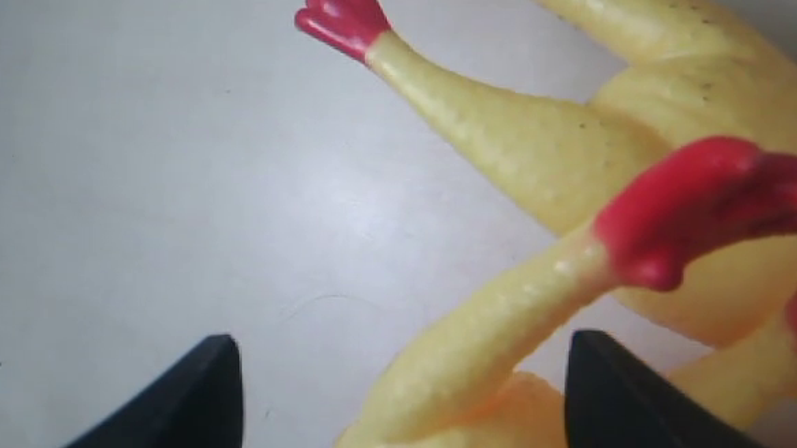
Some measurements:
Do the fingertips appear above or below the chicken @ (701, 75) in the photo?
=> The fingertips appear below the chicken @ (701, 75) in the photo.
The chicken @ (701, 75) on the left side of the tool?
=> nope
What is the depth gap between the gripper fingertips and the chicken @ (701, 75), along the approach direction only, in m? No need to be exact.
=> 0.07 m more.
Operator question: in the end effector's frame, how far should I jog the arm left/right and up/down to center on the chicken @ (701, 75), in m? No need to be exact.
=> Move the gripper 0.08 m right and 0.04 m up.
